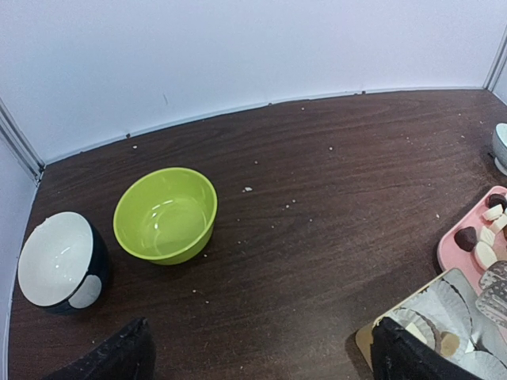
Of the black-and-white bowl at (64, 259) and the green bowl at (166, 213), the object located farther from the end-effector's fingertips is the black-and-white bowl.
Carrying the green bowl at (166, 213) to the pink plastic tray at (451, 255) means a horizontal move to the right in the frame.
